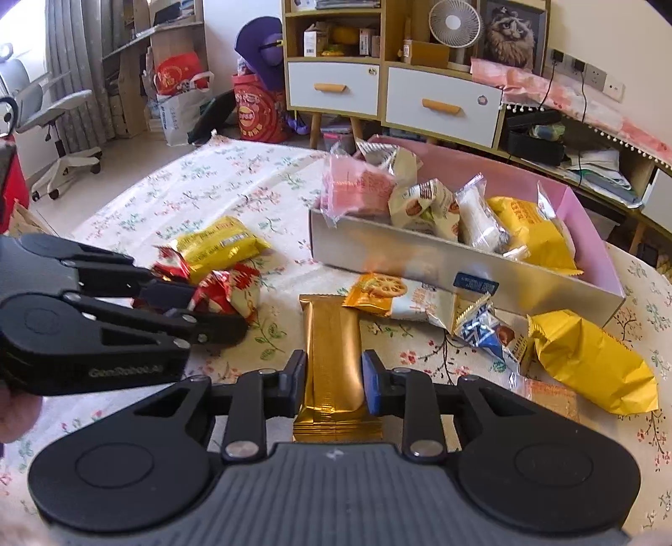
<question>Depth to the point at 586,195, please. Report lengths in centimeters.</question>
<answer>71.6 cm</answer>
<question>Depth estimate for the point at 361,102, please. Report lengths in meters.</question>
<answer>0.933 m</answer>
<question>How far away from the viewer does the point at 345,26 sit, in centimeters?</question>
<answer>88.8 cm</answer>
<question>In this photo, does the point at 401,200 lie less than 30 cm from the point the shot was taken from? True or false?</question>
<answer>True</answer>
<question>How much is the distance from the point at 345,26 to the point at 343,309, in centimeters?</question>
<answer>122.9 cm</answer>
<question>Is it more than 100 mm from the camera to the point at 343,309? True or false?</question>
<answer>True</answer>
